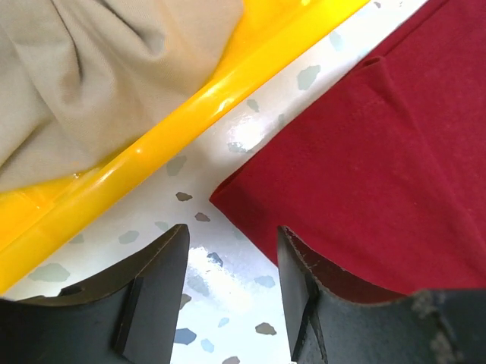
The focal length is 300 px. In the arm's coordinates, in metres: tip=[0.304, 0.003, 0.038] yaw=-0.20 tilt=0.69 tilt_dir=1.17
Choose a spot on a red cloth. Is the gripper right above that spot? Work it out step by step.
Red cloth: at (375, 176)
Going straight down, the gripper lands at: (226, 219)
Error right in the picture ≈ 0.093 m
Error up in the picture ≈ 0.024 m
Picture right, in the arm's axes = (cos(yaw), sin(yaw)) = (cos(-0.20), sin(-0.20)) = (0.980, -0.199)
Picture up, in the arm's axes = (-sin(yaw), cos(yaw)) = (0.199, 0.980)
Move = error right × picture right + error up × picture up = 0.093 × (0.980, -0.199) + 0.024 × (0.199, 0.980) = (0.096, 0.005) m
New position = tip + move = (0.304, 0.003) + (0.096, 0.005) = (0.400, 0.008) m
Distance to move = √(0.096² + 0.005²) = 0.096 m
Lined up (within 0.02 m)? 0.096 ≥ 0.02, so no
